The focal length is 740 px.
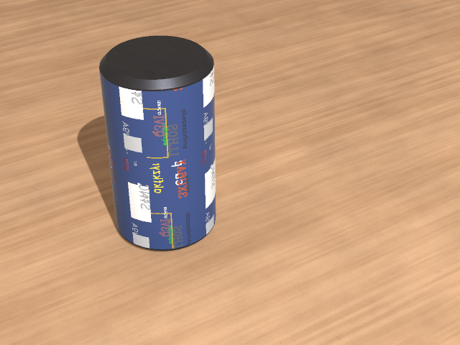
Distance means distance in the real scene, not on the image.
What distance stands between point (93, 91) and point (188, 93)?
25.7cm

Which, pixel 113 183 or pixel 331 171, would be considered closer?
pixel 113 183

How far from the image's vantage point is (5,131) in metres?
0.59

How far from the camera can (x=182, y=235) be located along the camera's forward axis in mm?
461

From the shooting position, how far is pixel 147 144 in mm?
420

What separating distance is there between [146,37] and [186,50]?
0.100ft

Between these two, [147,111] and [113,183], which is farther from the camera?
[113,183]

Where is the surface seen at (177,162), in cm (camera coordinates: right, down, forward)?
(-3.1, -0.6, 42.9)

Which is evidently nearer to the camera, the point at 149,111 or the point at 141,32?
the point at 149,111

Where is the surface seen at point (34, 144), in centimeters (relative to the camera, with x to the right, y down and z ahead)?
(-15.2, -2.2, 57.4)

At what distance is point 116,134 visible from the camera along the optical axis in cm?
42.7

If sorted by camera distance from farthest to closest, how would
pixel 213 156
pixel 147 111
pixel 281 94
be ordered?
pixel 281 94 → pixel 213 156 → pixel 147 111

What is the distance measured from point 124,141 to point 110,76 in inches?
1.53

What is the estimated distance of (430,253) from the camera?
0.47 metres

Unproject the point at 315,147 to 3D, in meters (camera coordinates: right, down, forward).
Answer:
(0.066, -0.019, 0.571)

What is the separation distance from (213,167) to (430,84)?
283 mm

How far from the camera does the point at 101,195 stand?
0.52m

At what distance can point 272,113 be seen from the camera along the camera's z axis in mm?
615

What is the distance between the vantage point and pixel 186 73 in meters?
0.41

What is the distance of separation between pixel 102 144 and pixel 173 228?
0.15 meters

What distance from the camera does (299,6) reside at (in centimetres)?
80.5

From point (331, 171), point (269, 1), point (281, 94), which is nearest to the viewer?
point (331, 171)
